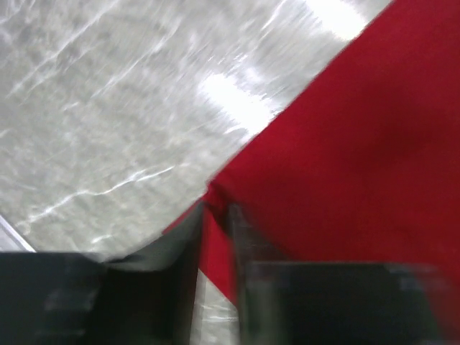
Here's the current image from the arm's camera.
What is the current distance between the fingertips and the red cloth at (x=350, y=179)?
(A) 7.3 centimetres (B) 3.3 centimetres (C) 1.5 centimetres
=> A
